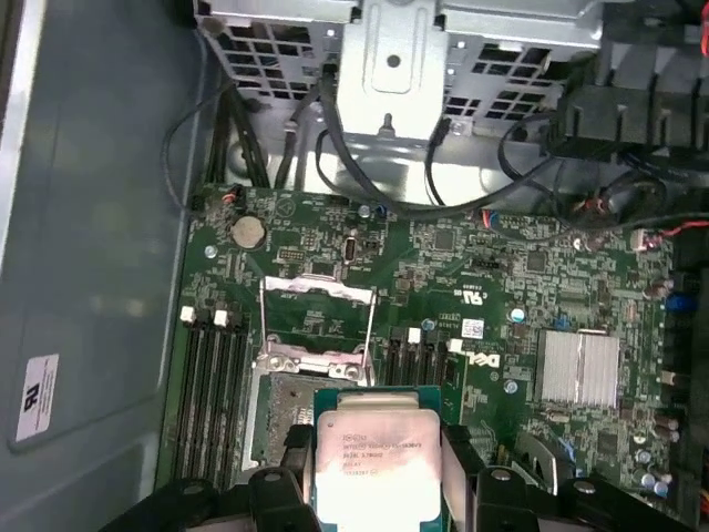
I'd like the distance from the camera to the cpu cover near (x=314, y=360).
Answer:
26.3 centimeters
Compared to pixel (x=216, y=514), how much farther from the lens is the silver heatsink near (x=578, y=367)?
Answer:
15.7 centimeters
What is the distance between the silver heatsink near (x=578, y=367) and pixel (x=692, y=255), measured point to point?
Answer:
9.4 centimeters
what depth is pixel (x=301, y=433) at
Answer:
14.5 centimeters
